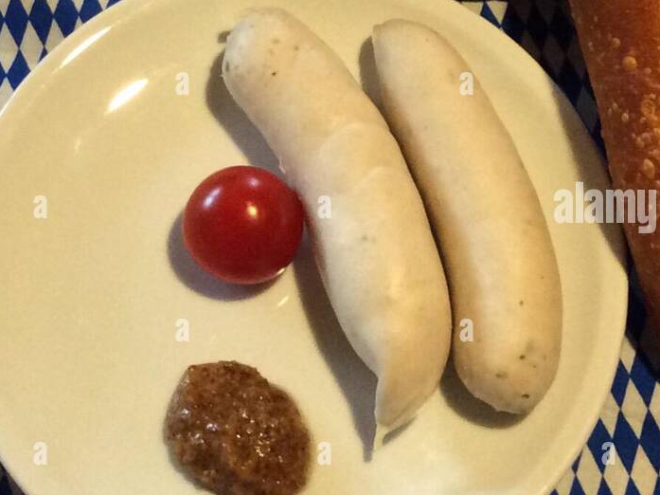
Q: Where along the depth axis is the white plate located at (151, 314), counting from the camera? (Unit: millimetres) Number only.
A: 575
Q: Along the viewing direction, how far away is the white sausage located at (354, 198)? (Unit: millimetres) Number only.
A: 558
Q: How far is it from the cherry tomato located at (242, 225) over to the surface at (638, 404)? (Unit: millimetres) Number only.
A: 130
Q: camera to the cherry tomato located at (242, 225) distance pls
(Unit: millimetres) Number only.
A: 558
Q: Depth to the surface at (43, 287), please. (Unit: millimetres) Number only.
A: 571
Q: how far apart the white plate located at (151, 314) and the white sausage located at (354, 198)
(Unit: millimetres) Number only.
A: 71
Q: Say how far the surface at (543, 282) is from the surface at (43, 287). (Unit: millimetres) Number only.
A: 143
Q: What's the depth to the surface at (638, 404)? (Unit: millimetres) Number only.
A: 581
